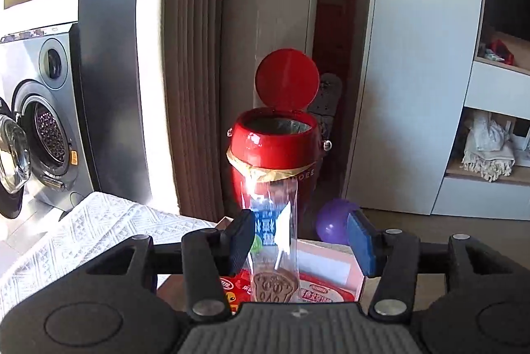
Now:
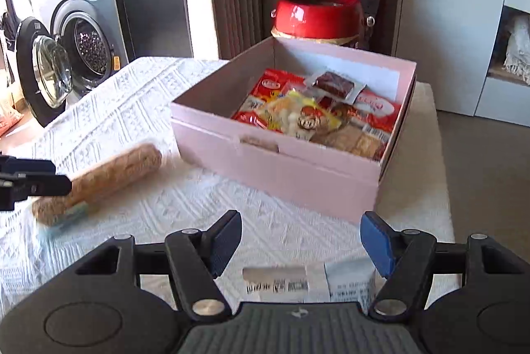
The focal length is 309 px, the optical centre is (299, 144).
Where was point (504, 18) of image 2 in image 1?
[463, 117]
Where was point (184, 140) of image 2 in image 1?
hidden
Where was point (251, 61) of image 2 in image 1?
hidden
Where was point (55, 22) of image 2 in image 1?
[16, 99]
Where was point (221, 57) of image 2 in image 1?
[176, 179]
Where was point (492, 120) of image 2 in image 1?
[449, 216]
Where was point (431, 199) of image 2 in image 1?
out of view
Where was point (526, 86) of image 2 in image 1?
[484, 182]
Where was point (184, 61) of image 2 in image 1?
[138, 209]
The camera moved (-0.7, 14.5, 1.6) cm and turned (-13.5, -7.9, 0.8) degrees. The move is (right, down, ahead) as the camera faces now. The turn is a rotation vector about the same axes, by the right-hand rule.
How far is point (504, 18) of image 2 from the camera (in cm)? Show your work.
Same point in image 1: (463, 117)
Lens distortion: too large to triangulate
Estimated depth ≈ 109.8 cm
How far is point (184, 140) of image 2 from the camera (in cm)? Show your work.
Same point in image 1: hidden, so can't triangulate
Estimated depth ≈ 28.0 cm
